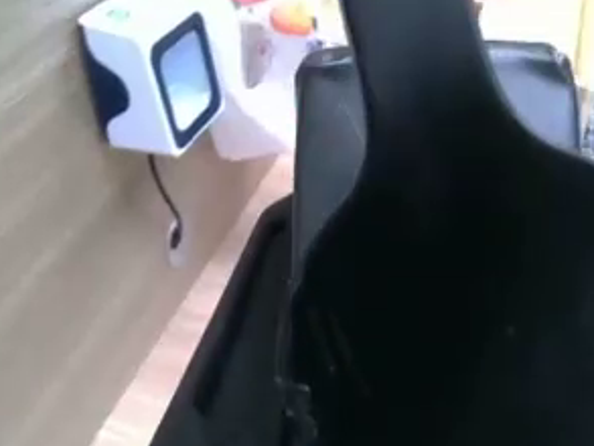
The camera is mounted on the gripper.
<question>Can you tell how far point 193,321 is from the camera? Measure in mm. Answer in JSON.</question>
<answer>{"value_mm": 744}</answer>
<question>the depth at point 215,153? Measure in mm. Answer in JSON.</question>
<answer>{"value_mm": 767}</answer>
<question>Given point 94,236 and point 138,408, return the one farther from the camera. Answer in JSON.</question>
<answer>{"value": "point 138,408"}</answer>
<question>Tell me the distance from the viewpoint to point 161,378. Measure in mm. Answer in JSON.</question>
<answer>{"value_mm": 690}</answer>
<question>Tell me if point 122,232 is beyond 300 millimetres from the camera. Answer in JSON.</question>
<answer>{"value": true}</answer>
<question>Point 173,341 — depth? Measure in mm. Answer in JSON.</question>
<answer>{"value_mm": 727}</answer>
